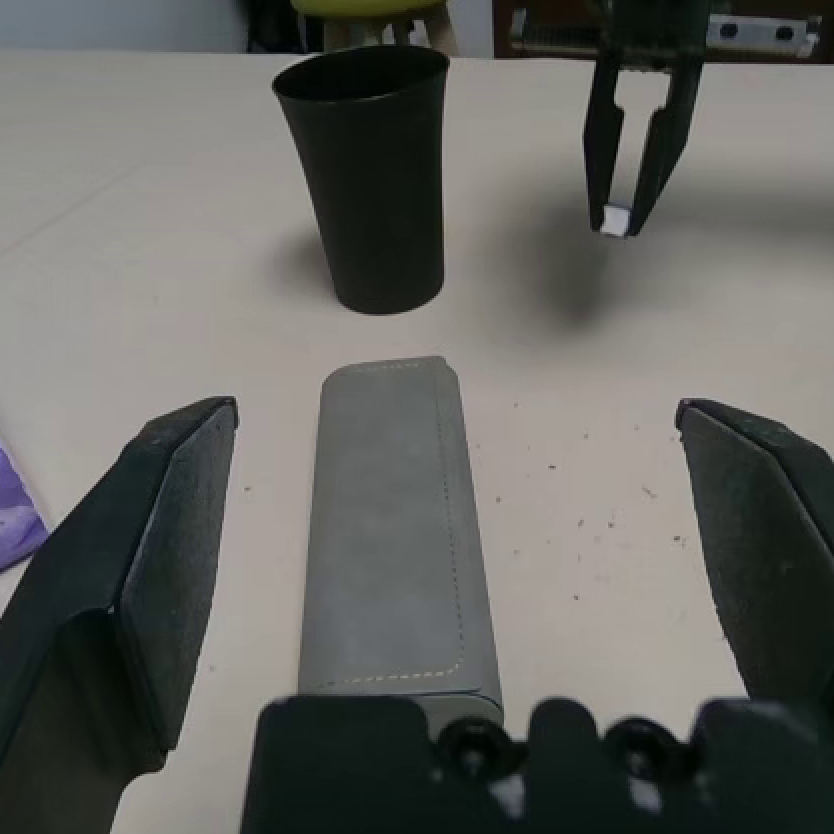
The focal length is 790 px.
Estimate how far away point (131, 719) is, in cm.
8.4
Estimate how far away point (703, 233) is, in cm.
43.3
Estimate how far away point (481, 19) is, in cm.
236.5
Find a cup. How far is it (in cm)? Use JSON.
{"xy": [365, 107], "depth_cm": 32.7}
